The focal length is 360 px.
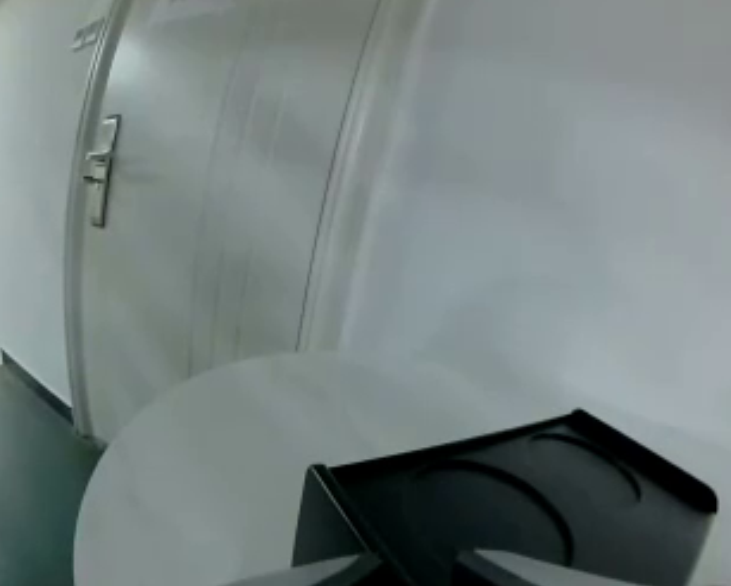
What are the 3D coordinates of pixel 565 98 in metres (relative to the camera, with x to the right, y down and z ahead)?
(0.324, -0.349, 0.550)

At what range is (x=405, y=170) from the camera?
2.179 feet

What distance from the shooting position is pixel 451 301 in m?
0.637

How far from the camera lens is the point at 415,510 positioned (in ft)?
0.440

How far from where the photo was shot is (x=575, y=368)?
545 millimetres

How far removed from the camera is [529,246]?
0.579 meters

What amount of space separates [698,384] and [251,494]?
0.694m

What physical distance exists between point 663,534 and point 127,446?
0.377 meters

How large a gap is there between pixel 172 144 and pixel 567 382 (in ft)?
3.514

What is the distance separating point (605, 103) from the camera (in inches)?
20.58

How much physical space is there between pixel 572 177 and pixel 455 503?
587 millimetres

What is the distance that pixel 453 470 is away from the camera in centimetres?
16.5

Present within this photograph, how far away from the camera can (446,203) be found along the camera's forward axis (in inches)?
25.05

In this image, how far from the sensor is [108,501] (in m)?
0.195

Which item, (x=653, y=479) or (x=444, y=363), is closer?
(x=653, y=479)

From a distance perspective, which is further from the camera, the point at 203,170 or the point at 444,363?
the point at 203,170

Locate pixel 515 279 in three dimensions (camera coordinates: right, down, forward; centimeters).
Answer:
(25.4, -3.0, 59.0)

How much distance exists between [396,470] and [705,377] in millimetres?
637

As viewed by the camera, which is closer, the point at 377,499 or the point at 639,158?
the point at 377,499

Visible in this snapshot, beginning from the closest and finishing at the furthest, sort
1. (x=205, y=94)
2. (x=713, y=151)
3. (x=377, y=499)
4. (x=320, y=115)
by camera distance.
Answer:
(x=377, y=499) → (x=713, y=151) → (x=320, y=115) → (x=205, y=94)

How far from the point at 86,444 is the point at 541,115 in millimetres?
1804

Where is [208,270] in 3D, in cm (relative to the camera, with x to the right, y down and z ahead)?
(-38.2, -6.4, 87.7)

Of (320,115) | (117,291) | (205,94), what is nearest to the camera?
(320,115)
